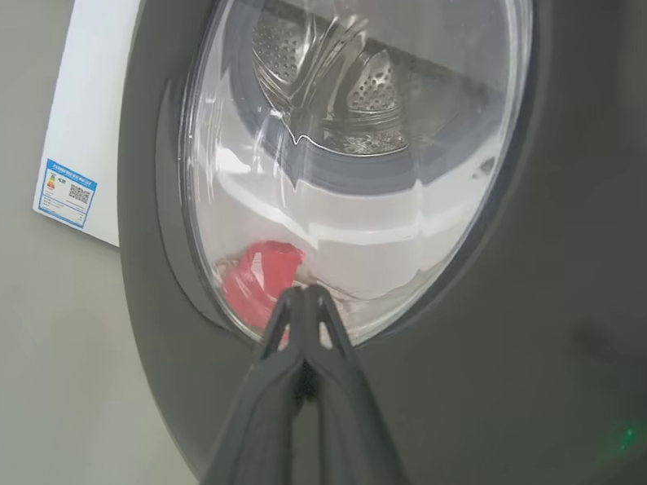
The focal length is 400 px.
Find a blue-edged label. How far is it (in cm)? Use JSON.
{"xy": [64, 192], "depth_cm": 57.2}
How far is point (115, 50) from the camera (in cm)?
41.6
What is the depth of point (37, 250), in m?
0.590
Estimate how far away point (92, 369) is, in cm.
54.0
